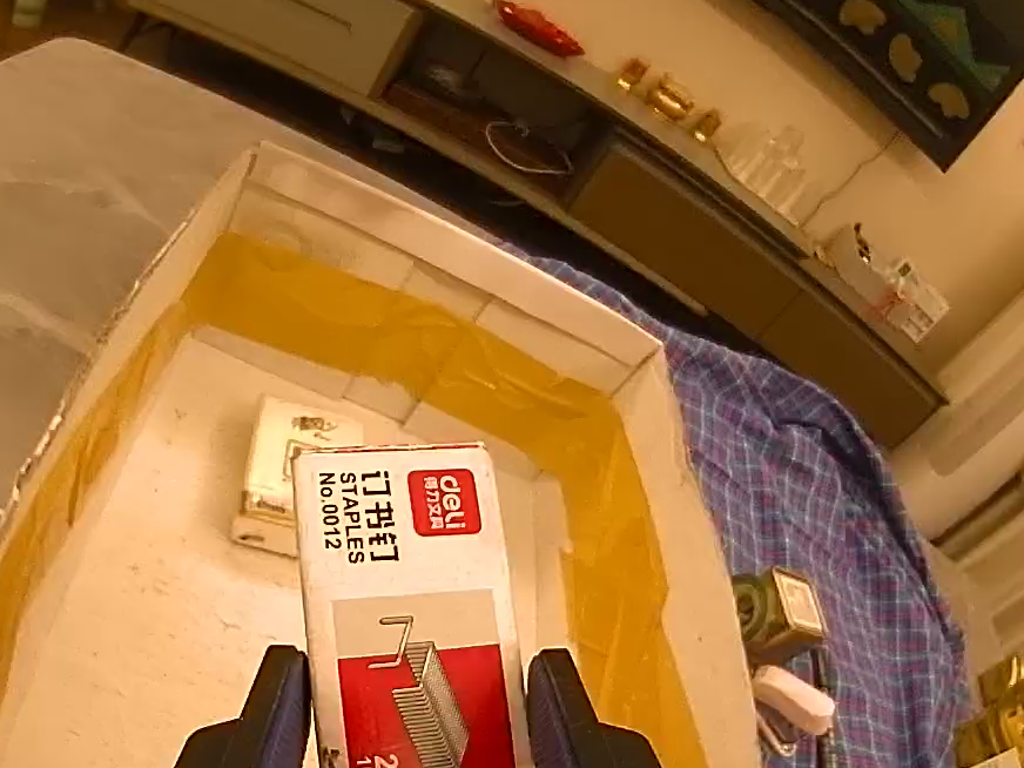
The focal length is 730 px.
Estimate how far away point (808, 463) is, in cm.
60.3
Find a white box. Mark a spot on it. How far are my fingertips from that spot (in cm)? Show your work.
Where the fingertips would meet: pixel (411, 668), depth ≈ 13.1 cm
White box: pixel (419, 706), depth ≈ 11.7 cm
Ahead = object depth - fingertip depth = 11.7 - 13.1 = -1.4 cm
Right of the fingertips ≈ 0.1 cm
Down from the fingertips ≈ 0.3 cm
Total distance = sqrt(ahead^2 + right^2 + down^2) = sqrt((-1.4)^2 + 0.1^2 + 0.3^2) = 1.4 cm
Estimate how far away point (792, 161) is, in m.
1.467
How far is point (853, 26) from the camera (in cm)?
122.0
